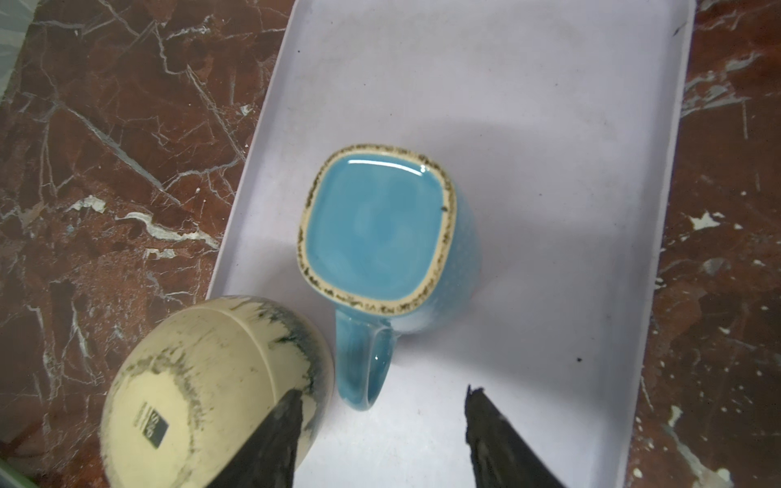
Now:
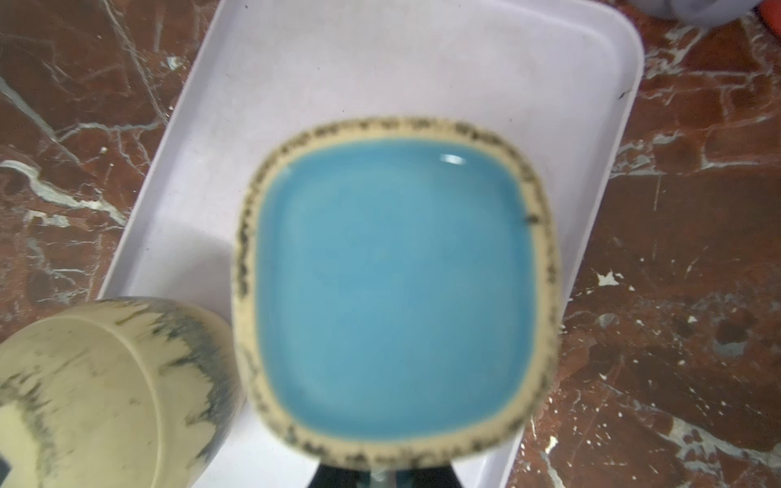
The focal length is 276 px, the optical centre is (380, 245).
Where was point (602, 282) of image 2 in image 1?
[698, 225]
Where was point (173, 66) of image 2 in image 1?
[246, 112]
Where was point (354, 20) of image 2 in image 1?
[390, 38]
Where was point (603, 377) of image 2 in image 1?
[725, 331]
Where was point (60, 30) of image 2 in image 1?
[162, 106]
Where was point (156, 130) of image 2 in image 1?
[236, 166]
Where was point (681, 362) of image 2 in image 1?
out of view
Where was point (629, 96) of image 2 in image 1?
[685, 29]
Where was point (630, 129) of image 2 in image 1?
[694, 63]
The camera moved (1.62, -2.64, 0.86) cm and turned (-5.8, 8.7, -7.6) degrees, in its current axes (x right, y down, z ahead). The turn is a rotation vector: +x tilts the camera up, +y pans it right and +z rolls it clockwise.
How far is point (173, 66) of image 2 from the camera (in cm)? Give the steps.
Same point in image 1: (246, 112)
Lens distortion: small, but non-square pixels can throw off triangulation
Estimated depth ≈ 20.3 cm
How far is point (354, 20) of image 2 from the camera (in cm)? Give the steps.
Same point in image 1: (390, 38)
Lens distortion: small, but non-square pixels can throw off triangulation
Estimated depth ≈ 19.1 cm
